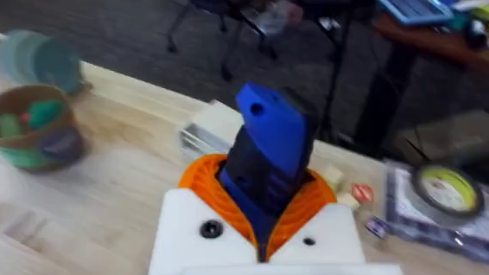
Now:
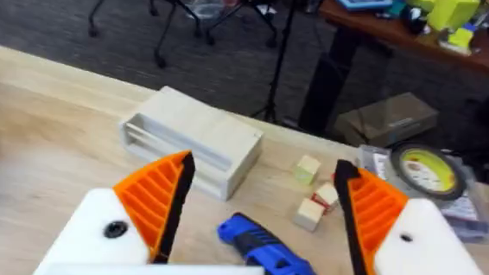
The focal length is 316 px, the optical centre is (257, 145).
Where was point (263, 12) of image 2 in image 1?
[326, 27]
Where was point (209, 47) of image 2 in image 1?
[272, 61]
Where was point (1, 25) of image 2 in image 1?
[100, 43]
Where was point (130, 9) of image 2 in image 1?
[204, 27]
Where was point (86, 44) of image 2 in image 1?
[165, 59]
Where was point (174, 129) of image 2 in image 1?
[220, 137]
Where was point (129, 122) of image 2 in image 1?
[184, 129]
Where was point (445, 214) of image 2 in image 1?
[463, 233]
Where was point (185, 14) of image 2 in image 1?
[251, 30]
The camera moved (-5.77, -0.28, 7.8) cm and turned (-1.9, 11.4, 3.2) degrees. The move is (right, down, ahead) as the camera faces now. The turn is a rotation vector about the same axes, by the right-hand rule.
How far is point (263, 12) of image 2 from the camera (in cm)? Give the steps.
In image 1: (326, 27)
Lens distortion: small
With the camera's turn undone = (326, 27) rotated by (1.9, -11.4, -3.2) degrees = (256, 16)
Shift in x = 256 − 263 = -7 px, too small to triangulate
Depth ≈ 282.7 cm
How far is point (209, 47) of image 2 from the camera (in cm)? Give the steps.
In image 1: (272, 61)
Lens distortion: small
With the camera's turn undone = (272, 61) rotated by (1.9, -11.4, -3.2) degrees = (203, 50)
Shift in x = 203 − 209 = -6 px, too small to triangulate
Depth ≈ 231.6 cm
